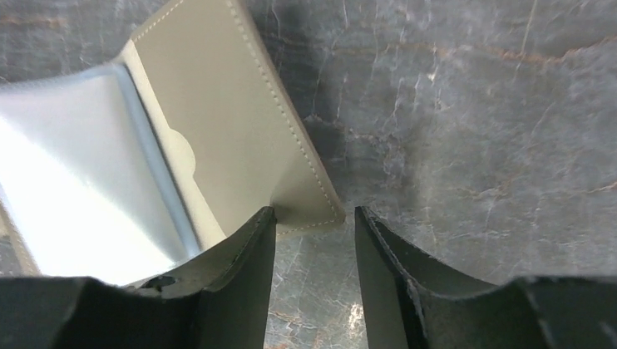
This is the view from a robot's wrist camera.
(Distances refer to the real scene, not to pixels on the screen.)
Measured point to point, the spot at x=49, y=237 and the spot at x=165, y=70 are 8.9 cm apart.
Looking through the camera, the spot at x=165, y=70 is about 15.3 cm away.
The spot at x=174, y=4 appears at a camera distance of 14.2 cm.
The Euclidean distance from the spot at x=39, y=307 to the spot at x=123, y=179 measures 14.1 cm.
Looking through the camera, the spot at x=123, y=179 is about 16.2 cm away.
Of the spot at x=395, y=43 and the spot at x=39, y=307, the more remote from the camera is the spot at x=395, y=43.
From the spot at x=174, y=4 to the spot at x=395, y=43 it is 9.2 cm.
